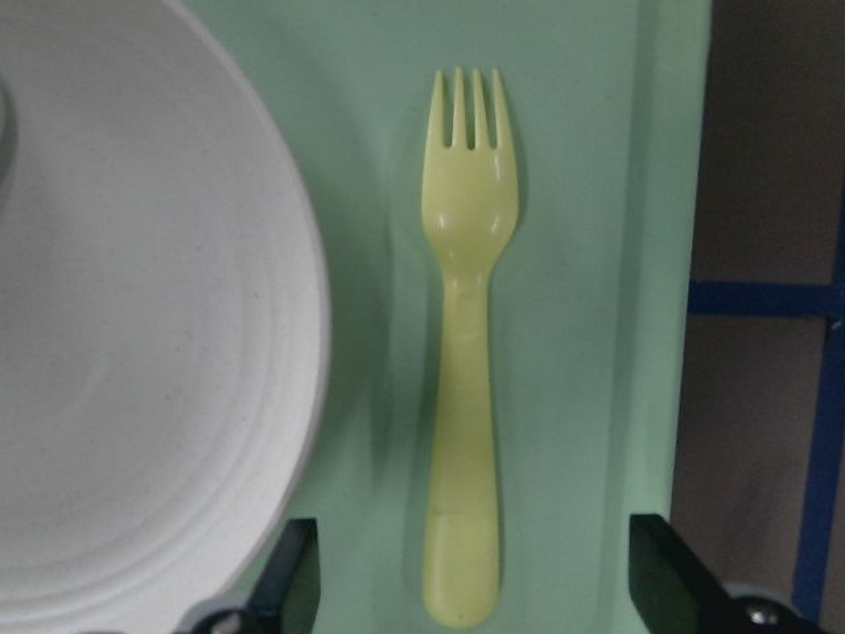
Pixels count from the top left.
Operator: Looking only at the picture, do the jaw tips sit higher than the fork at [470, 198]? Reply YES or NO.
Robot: NO
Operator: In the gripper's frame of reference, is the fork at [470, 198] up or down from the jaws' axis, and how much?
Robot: 89 millimetres up
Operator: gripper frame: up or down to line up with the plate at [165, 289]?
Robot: up
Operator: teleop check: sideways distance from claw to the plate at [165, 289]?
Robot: 83 millimetres left
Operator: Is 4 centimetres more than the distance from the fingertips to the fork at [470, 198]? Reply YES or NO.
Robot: NO
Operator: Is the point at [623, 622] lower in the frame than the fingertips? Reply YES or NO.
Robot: YES
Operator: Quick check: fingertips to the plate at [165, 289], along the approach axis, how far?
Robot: approx. 12 millimetres
